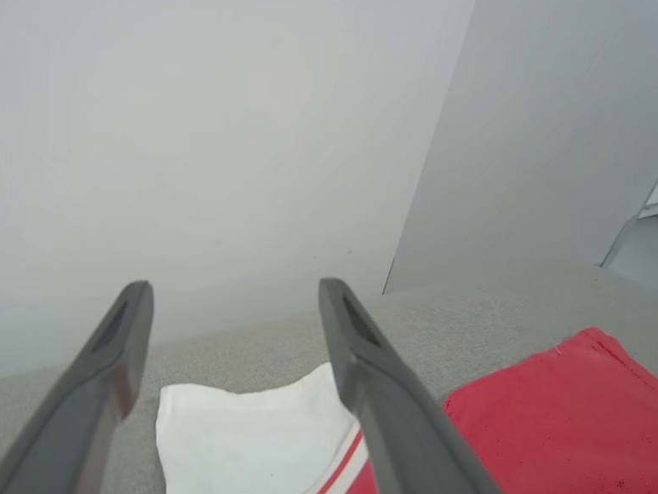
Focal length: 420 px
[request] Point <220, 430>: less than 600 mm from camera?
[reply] yes
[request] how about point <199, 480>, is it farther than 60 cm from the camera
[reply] no
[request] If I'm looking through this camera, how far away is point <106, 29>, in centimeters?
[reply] approximately 33.4 cm
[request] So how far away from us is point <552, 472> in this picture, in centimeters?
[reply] approximately 29.9 cm
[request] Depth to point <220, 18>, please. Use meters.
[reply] approximately 0.381 m
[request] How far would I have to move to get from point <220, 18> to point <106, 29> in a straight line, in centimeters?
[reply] approximately 10.9 cm
